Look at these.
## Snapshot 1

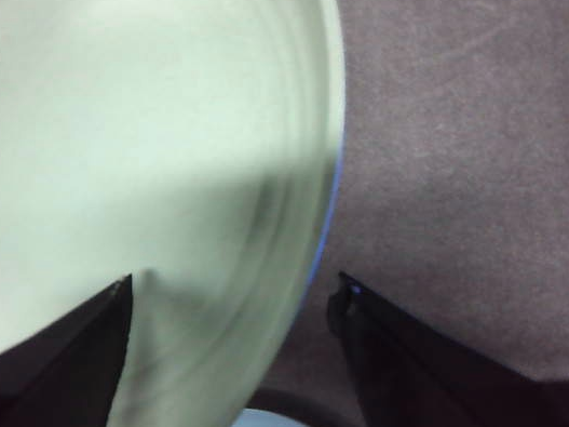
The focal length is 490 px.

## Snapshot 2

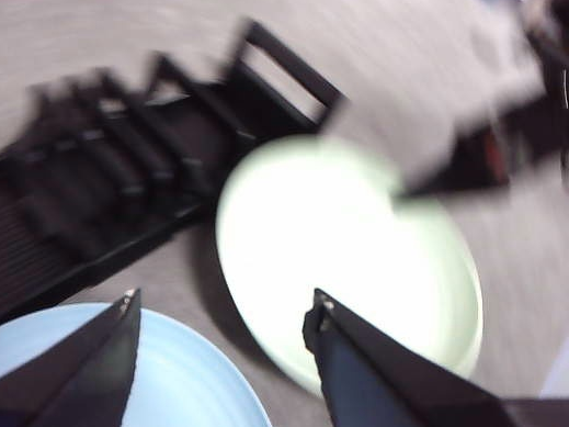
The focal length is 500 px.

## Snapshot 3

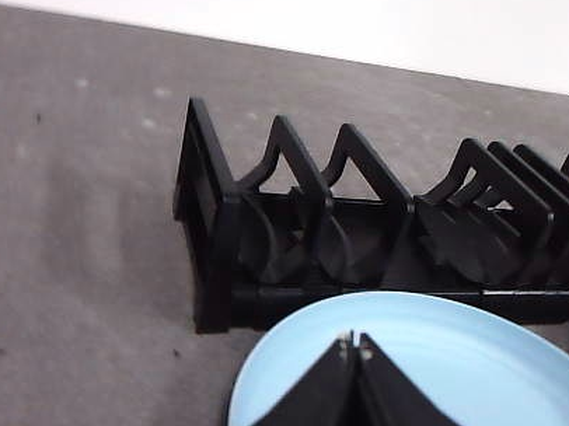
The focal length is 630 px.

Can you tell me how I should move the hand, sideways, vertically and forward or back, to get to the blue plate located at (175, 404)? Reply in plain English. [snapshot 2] The arm brings its fingertips to the blue plate located at (175, 404) by translating the gripper 30 millimetres to the left, 144 millimetres down and 123 millimetres forward.
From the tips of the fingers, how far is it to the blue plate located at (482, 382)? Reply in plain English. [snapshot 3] The Euclidean distance from the gripper fingertips to the blue plate located at (482, 382) is 225 millimetres.
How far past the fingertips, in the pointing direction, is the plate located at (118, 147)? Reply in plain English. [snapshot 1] For the fingertips to be even with the plate located at (118, 147), the arm must advance 46 millimetres.
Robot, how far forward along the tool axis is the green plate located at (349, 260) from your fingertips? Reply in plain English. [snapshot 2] Depth-wise, along the approach, the green plate located at (349, 260) lies in front of the fingers by 251 millimetres.
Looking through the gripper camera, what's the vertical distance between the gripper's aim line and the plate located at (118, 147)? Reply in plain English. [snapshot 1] Viewed through the wrist-mounted camera, the plate located at (118, 147) is displaced vertically from the gripper's boresight by 28 millimetres up.
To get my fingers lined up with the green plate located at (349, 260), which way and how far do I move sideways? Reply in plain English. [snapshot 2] The lateral move that lines the hand up with the green plate located at (349, 260) is 101 millimetres to the right.
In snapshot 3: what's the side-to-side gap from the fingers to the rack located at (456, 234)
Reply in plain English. Centering the tool tip on the rack located at (456, 234) calls for a sideways translation of 70 millimetres to the right.
